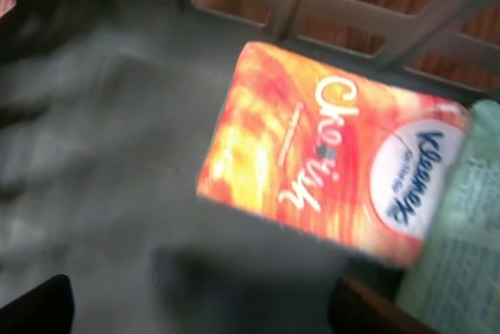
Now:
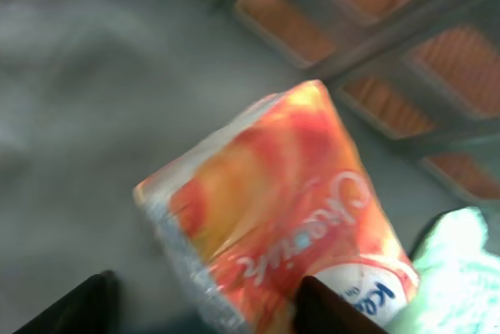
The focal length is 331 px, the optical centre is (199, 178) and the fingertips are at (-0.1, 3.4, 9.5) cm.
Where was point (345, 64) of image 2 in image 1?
[286, 13]
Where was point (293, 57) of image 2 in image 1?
[250, 23]
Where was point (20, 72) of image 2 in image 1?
[78, 102]
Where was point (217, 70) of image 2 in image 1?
[204, 54]
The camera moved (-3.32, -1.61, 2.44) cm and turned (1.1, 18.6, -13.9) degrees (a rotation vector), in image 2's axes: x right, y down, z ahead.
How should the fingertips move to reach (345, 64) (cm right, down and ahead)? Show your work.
Same point in image 1: (286, 13)
Lens distortion: small
Corrected for the turn = (286, 13) rotated by (-1.1, -18.6, 13.9) degrees = (211, 40)
Disparity in x = 211 - 345 = -134 px
Pixels from centre = 211 - 199 = 12 px
Depth = (focal length * move right - pixels from centre * move ahead) / disparity = (331 * (-3.32) - 12 * 2.44) / (-134) = (-1098.92 - 29.28) / (-134) = -1128.2 / (-134) = 8.4 cm
Right of the camera = (x - centre x) * depth / focal length = (345 - 199) * 8.4 / 331 = 3.7 cm
Down from the camera = (y - centre y) * depth / focal length = (64 - 178) * 8.4 / 331 = -2.9 cm
Offset = (right, down, depth) - fingertips = (3.7, -2.9, 8.4) - (-0.1, 3.4, 9.5) = (3.8, -6.3, -1.1) cm
Between the fingers? no
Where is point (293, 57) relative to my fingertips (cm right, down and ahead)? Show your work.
Same point in image 1: (250, 23)
Lens distortion: small
Corrected for the turn = (250, 23) rotated by (-1.1, -18.6, 13.9) degrees = (177, 36)
Disparity in x = 177 - 293 = -116 px
Pixels from centre = 177 - 199 = -22 px
Depth = (focal length * move right - pixels from centre * move ahead) / disparity = (331 * (-3.32) - (-22) * 2.44) / (-116) = (-1098.92 - (-53.68)) / (-116) = -1045.24 / (-116) = 9.0 cm
Right of the camera = (x - centre x) * depth / focal length = (293 - 199) * 9.0 / 331 = 2.6 cm
Down from the camera = (y - centre y) * depth / focal length = (57 - 178) * 9.0 / 331 = -3.3 cm
Offset = (right, down, depth) - fingertips = (2.6, -3.3, 9.0) - (-0.1, 3.4, 9.5) = (2.7, -6.7, -0.5) cm
Between the fingers? no
